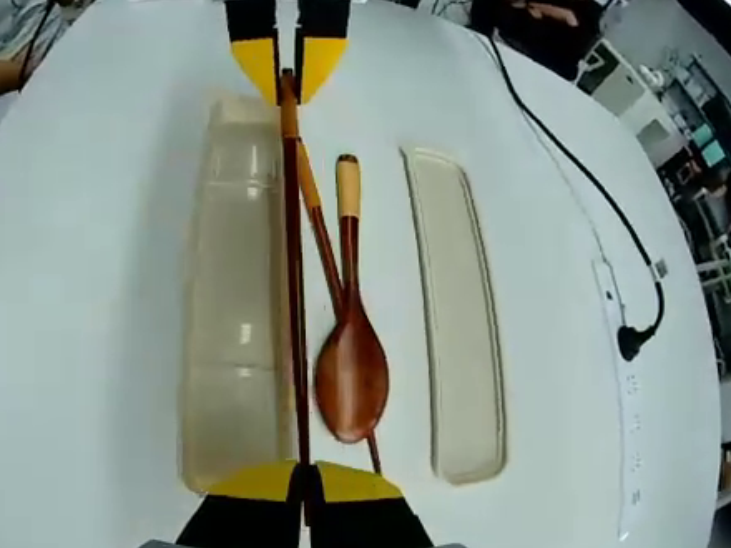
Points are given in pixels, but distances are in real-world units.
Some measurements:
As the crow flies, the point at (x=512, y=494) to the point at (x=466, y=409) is 7.4 centimeters.
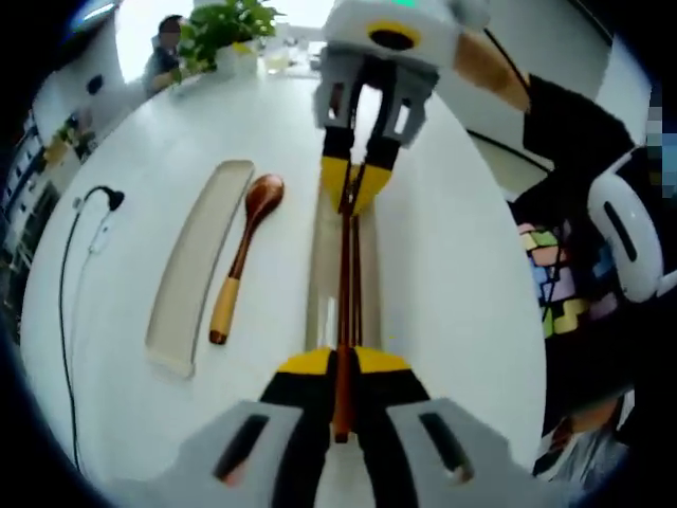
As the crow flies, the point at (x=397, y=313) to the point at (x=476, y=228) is 14.5 centimeters.
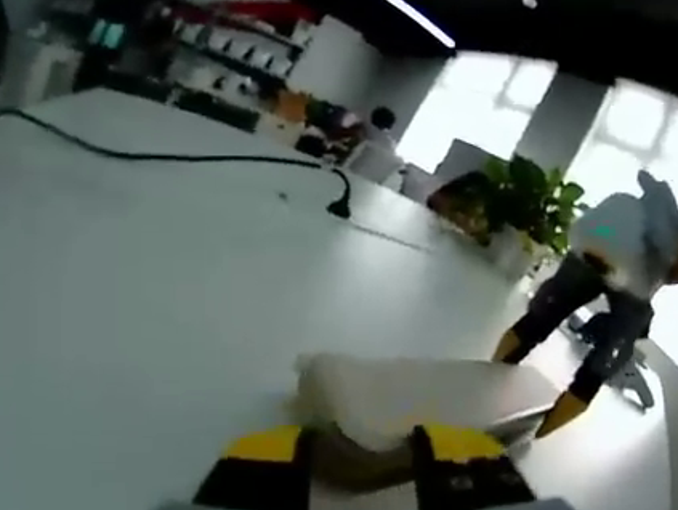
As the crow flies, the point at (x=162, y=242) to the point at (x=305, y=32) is 497.2 centimeters.
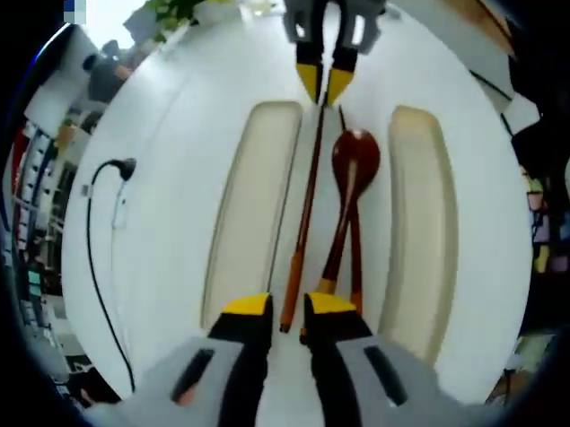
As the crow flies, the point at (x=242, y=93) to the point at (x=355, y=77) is 14.0 centimeters.
